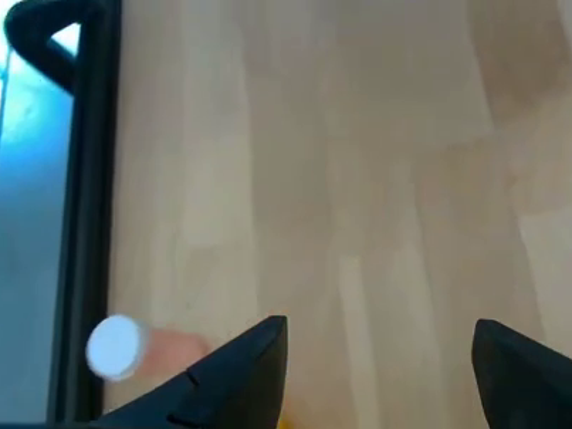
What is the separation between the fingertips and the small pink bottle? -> 13.2 cm.
